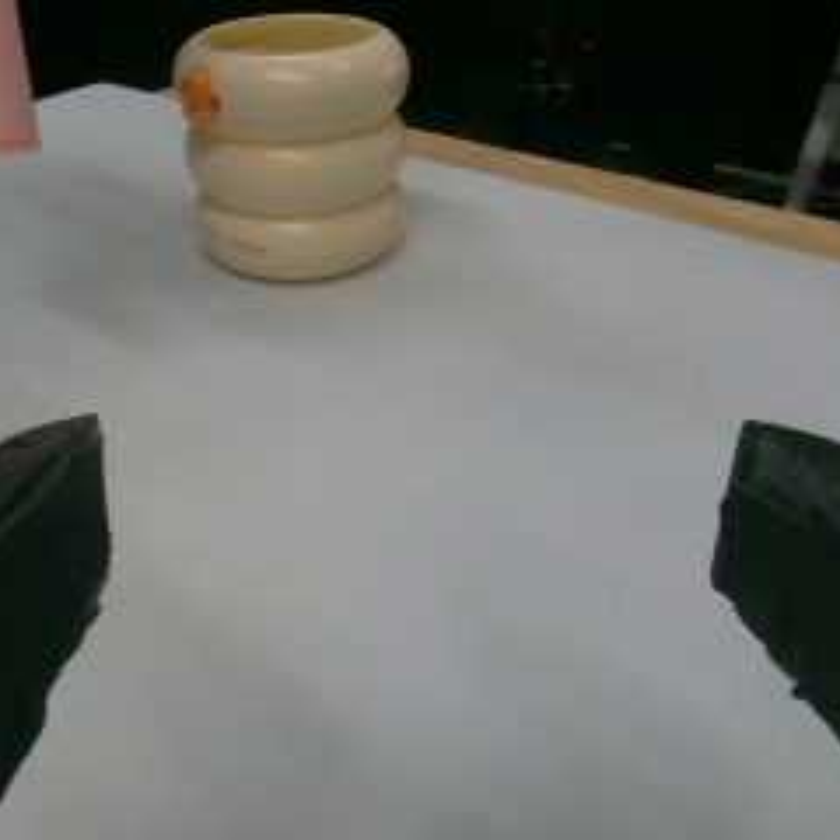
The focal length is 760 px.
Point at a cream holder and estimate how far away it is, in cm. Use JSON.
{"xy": [292, 78], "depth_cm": 29.6}
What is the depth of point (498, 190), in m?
0.43
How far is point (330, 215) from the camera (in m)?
0.34
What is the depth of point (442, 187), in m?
0.44
